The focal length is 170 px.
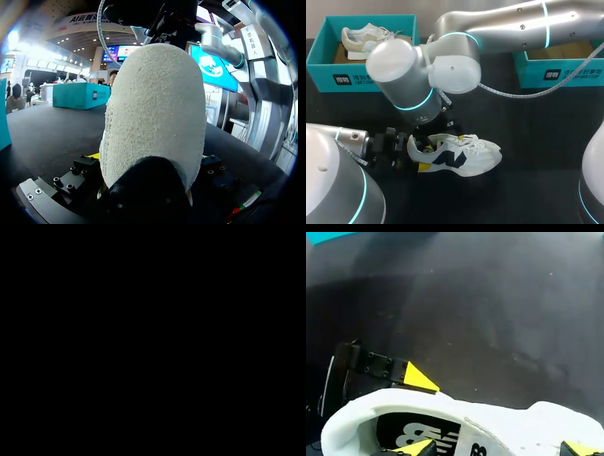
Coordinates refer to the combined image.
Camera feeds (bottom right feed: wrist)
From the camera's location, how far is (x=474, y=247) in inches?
9.69

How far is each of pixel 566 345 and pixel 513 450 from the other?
0.640 feet

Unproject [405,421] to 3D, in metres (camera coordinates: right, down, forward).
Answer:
(-0.047, 0.064, 0.136)

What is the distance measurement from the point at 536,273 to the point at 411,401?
254mm

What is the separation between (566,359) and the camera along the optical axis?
0.20 meters

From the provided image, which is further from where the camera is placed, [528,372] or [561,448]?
[528,372]

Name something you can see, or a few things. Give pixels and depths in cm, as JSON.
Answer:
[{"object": "shoe", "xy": [504, 424], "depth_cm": 9.0}, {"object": "black insole", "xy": [406, 427], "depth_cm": 13.5}]

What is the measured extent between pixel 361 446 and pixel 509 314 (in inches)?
8.52

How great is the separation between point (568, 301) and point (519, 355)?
0.440 feet

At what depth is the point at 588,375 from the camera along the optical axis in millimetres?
197

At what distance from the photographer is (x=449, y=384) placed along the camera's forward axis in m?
0.19

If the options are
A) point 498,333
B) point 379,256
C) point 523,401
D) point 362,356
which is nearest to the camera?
point 362,356

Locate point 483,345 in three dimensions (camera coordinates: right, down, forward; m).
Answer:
(0.034, 0.002, 0.204)

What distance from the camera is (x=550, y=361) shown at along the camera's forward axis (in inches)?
7.91

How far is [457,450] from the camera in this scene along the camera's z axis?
0.319ft

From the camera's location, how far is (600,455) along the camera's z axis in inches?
1.88

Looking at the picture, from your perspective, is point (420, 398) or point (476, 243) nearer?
point (420, 398)

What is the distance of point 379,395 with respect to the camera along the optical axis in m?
0.11
